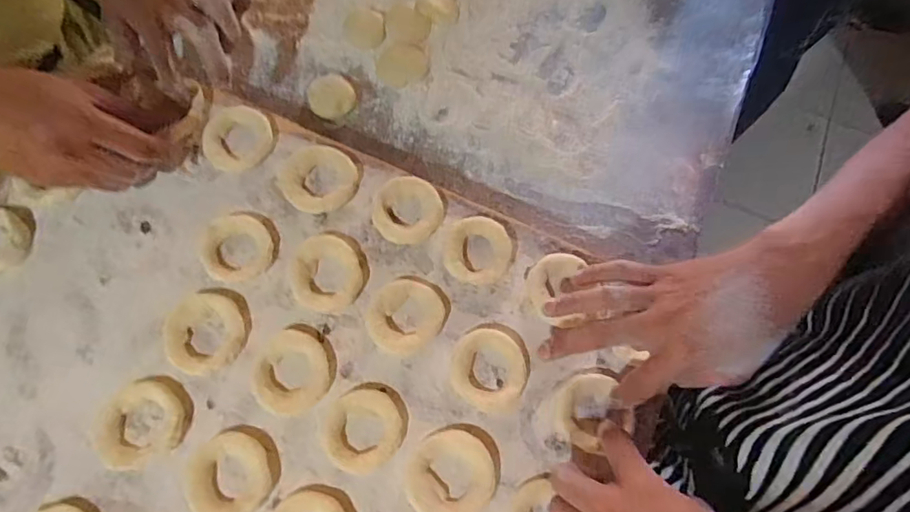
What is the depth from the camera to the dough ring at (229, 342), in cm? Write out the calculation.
Opposite edges: (163, 330), (250, 330)
Physical span across the view ≈ 7.0 cm
Span in pixels = 250 - 163 = 87 px
Focal length ≈ 520 px
Depth = focal length · physical span / span in pixels = 520 · 7.0 / 87 = 41.8 cm
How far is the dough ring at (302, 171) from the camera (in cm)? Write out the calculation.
Opposite edges: (277, 179), (361, 179)
Physical span across the view ≈ 7.5 cm
Span in pixels = 361 - 277 = 84 px
Depth = focal length · physical span / span in pixels = 520 · 7.5 / 84 = 46.4 cm
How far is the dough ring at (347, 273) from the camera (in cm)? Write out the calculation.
Opposite edges: (329, 232), (329, 313)
Physical span across the view ≈ 6.8 cm
Span in pixels = 313 - 232 = 81 px
Depth = focal length · physical span / span in pixels = 520 · 6.8 / 81 = 43.7 cm
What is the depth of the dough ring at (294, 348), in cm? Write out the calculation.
Opposite edges: (294, 324), (294, 415)
Physical span across the view ≈ 7.1 cm
Span in pixels = 415 - 324 = 91 px
Depth = focal length · physical span / span in pixels = 520 · 7.1 / 91 = 40.6 cm
